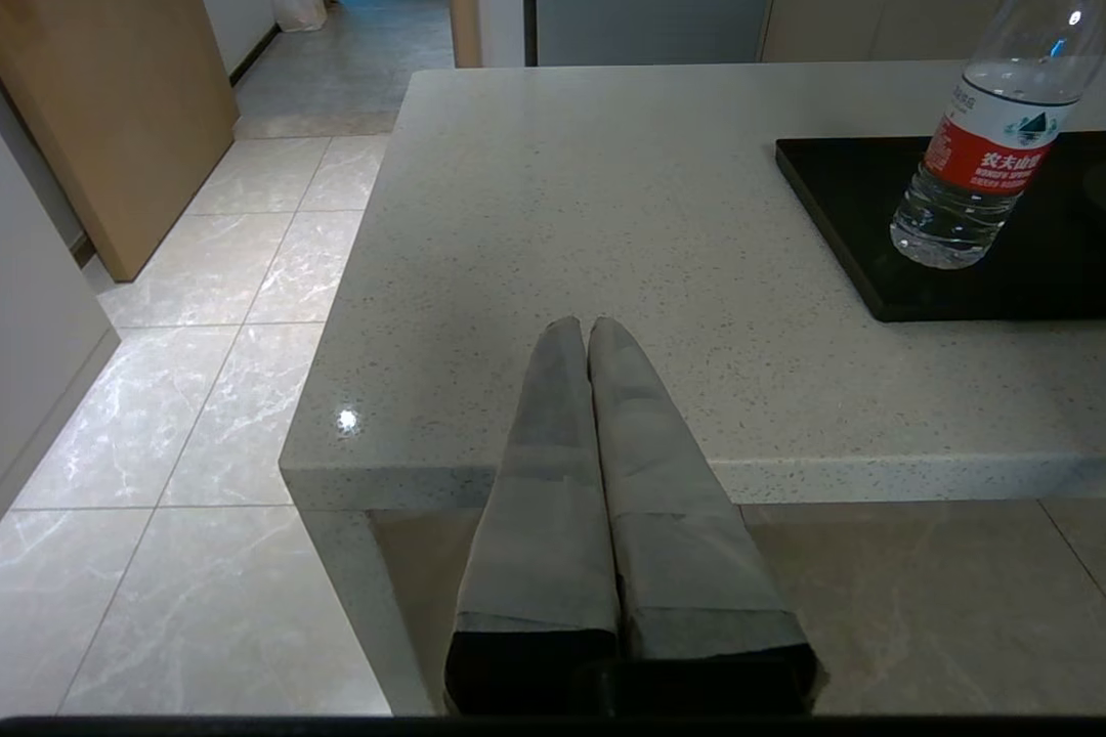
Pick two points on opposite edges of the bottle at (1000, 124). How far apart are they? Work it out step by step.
Actual size ≈ 6.7 cm
Opposite edges: (952, 95), (1045, 152)
Size in pixels = √((1045 - 952)² + (152 - 95)²) = 109 px
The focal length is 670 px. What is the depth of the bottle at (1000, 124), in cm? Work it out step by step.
Depth = focal length × actual size / size in pixels = 670 × 6.7 / 109 = 41.2 cm
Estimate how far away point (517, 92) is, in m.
0.777
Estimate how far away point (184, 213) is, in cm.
238.0
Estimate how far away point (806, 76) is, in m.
0.787
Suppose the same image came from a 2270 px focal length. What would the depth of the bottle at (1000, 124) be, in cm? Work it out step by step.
Depth = focal length × actual size / size in pixels = 2270 × 6.7 / 109 = 139.5 cm
